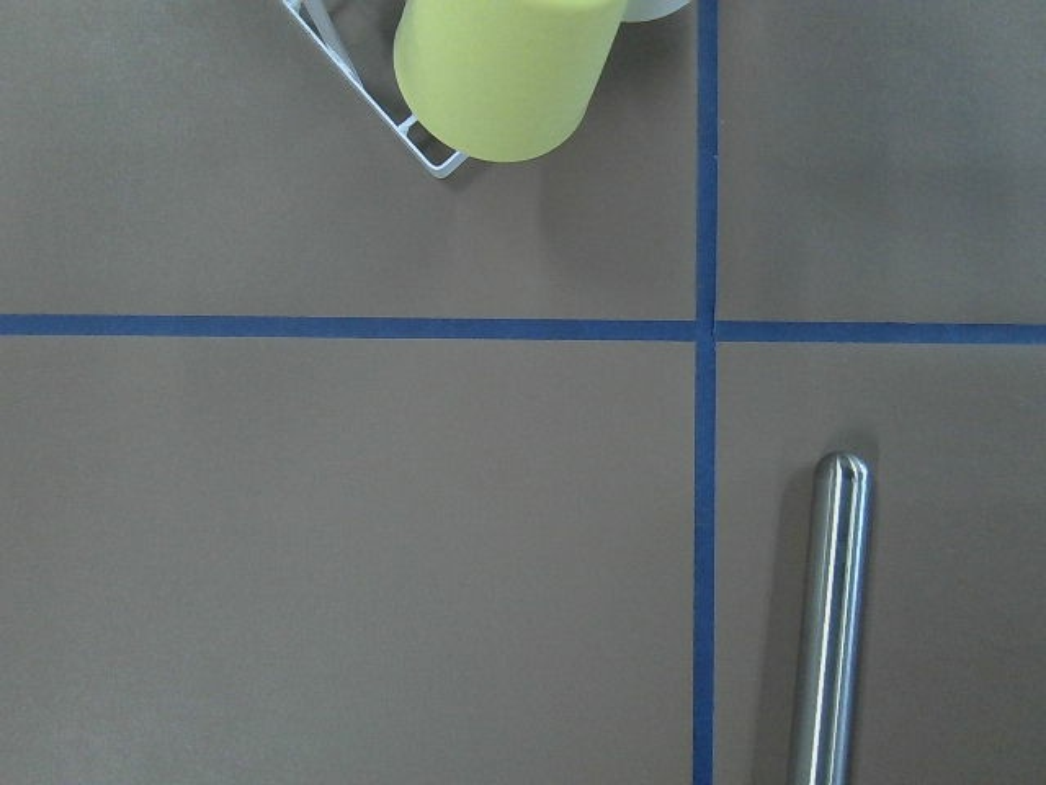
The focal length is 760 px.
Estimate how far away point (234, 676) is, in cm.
36.3
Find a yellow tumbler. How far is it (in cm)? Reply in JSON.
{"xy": [496, 74], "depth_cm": 23.7}
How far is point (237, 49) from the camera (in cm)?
36.4
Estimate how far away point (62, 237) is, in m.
0.364
